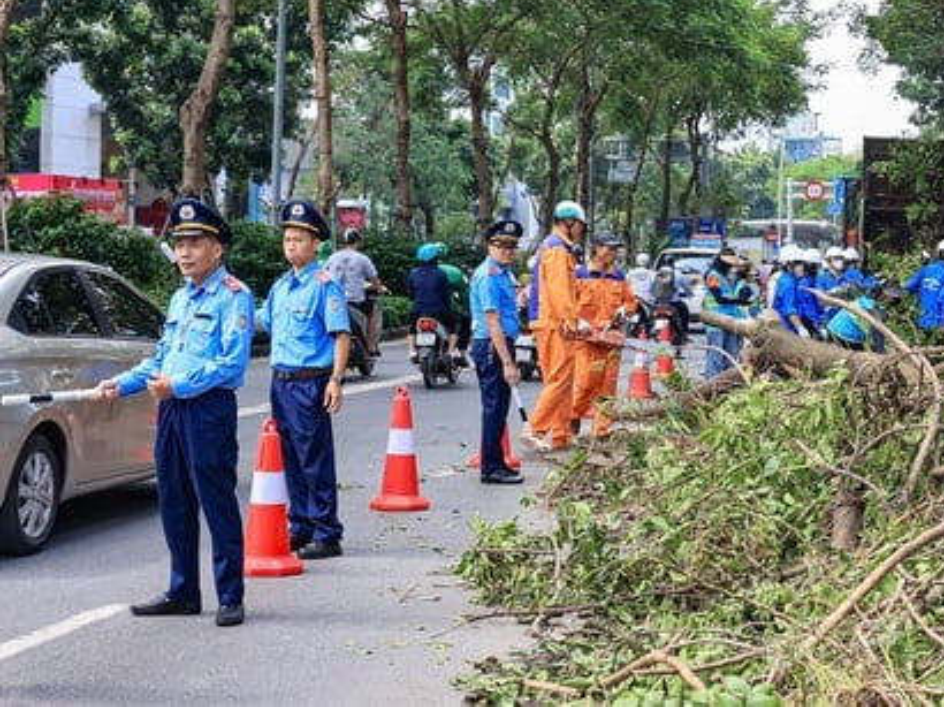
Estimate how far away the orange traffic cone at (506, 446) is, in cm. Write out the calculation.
Endpoints: (466, 462), (521, 462)
Physical span ≈ 37.9 cm
Span in pixels = 521 - 466 = 55 px
Focal length ≈ 1910 px
Depth = focal length * physical span / span in pixels = 1910 * 37.9 / 55 = 1316.2 cm
